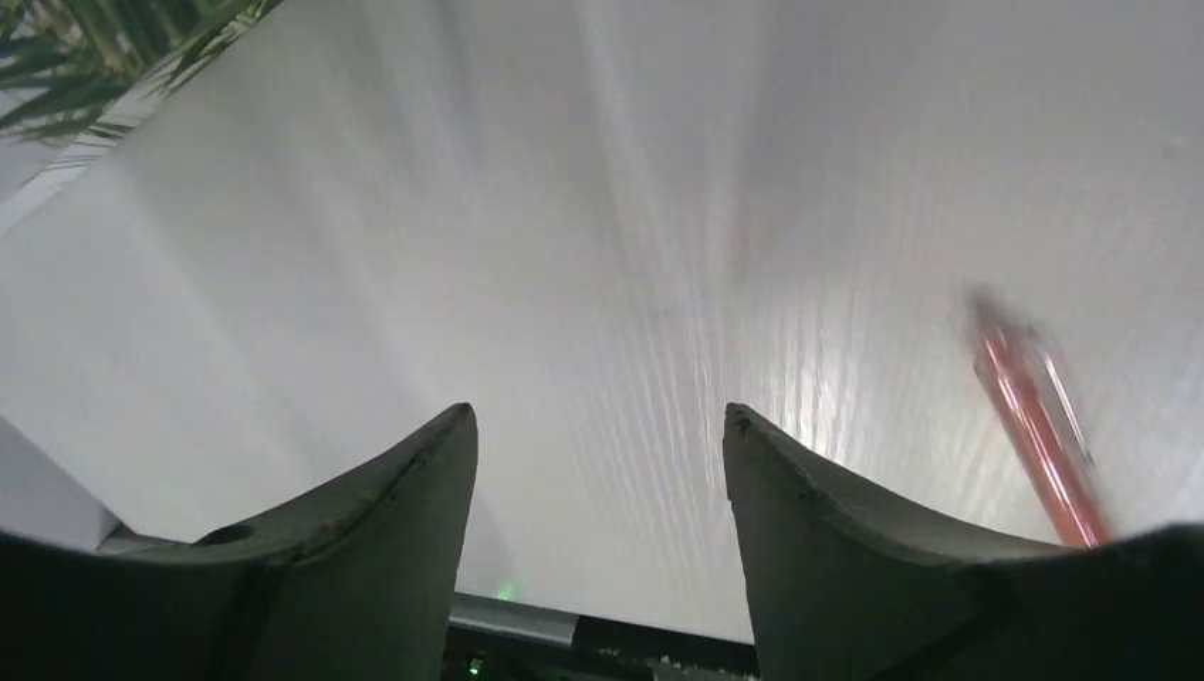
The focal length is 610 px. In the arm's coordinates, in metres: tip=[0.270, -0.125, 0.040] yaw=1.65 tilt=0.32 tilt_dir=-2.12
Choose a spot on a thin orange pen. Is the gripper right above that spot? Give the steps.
Thin orange pen: at (1014, 365)
Spot straight below the gripper: (631, 328)
Gap right in the image ≈ 0.097 m
Gap up in the image ≈ 0.009 m (as if seen from straight overhead; perspective puts the point's pixel below the landing spot)
Image right, in the arm's axes = (cos(yaw), sin(yaw)) = (cos(1.65), sin(1.65)) = (-0.079, 0.997)
Image up, in the arm's axes = (-sin(yaw), cos(yaw)) = (-0.997, -0.079)
Move = gap right × image right + gap up × image up = 0.097 × (-0.079, 0.997) + 0.009 × (-0.997, -0.079) = (-0.017, 0.096) m
Goal = tip + move = (0.270, -0.125) + (-0.017, 0.096) = (0.253, -0.029) m
Distance to move = √((-0.017)² + 0.096²) = 0.097 m
Lined up (within 0.02 m)? 0.097 ≥ 0.02, so no
